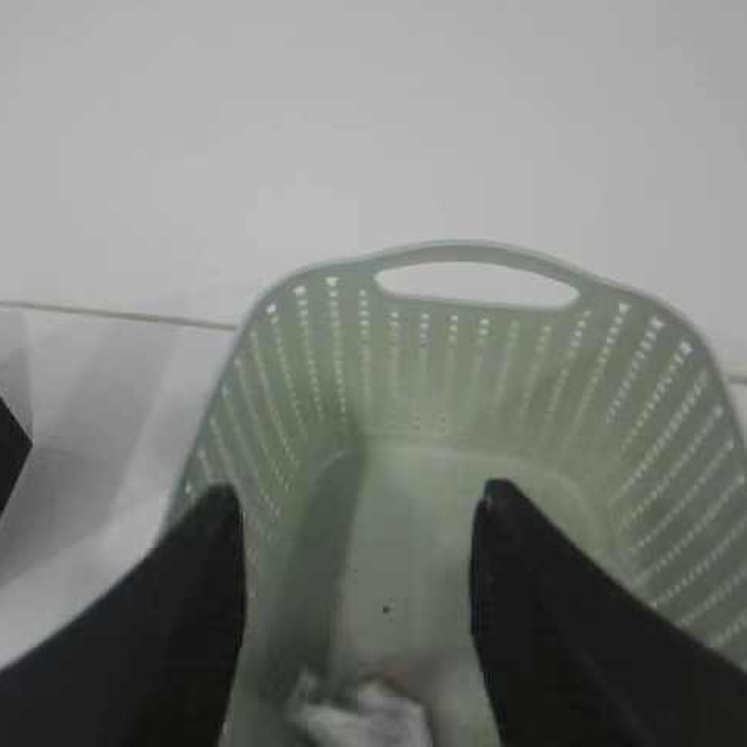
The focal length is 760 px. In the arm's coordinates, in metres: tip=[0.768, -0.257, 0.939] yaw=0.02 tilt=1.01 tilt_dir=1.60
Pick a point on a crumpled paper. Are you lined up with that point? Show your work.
Crumpled paper: at (358, 719)
Where the gripper would land if lowered straight down: (359, 684)
Gap right in the image ~ 0.000 m
Gap up in the image ~ -0.010 m
Image right, in the arm's axes = (cos(yaw), sin(yaw)) = (cos(0.02), sin(0.02)) = (1.000, 0.020)
Image up, in the arm's axes = (-sin(yaw), cos(yaw)) = (-0.020, 1.000)
Move = gap right * image right + gap up * image up = 0.000 * (1.000, 0.020) + (-0.010) * (-0.020, 1.000) = (0.000, -0.010) m
Target = tip + move = (0.768, -0.257) + (0.000, -0.010) = (0.768, -0.267) m
Length of the move = sqrt(0.000**2 + (-0.010)**2) = 0.010 m
Lined up (within 0.02 m)? 0.010 < 0.02, so yes
